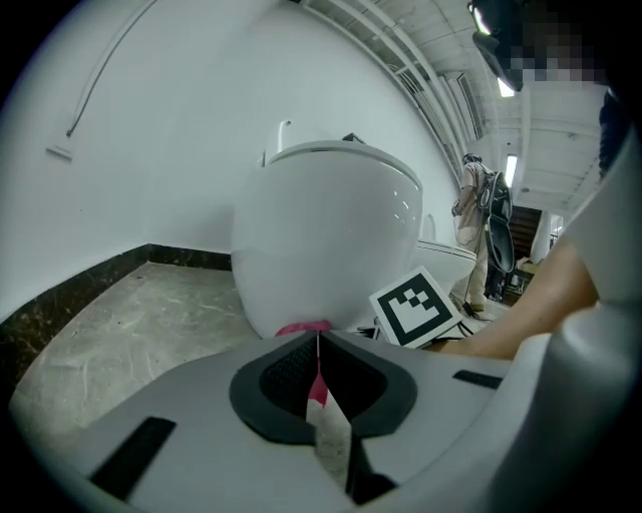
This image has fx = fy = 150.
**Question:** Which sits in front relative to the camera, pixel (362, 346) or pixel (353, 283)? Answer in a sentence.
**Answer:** Measured from the camera, the closer of pixel (362, 346) and pixel (353, 283) is pixel (362, 346).

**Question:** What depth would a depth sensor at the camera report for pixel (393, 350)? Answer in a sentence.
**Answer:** The camera is separated from pixel (393, 350) by 0.072 m.

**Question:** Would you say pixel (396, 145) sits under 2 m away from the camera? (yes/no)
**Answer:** yes

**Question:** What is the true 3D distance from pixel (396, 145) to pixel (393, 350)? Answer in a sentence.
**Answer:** Between pixel (396, 145) and pixel (393, 350), the distance is 1.939 m.

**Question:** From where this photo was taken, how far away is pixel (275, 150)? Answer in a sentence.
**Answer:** The photo places pixel (275, 150) at a depth of 0.474 m.

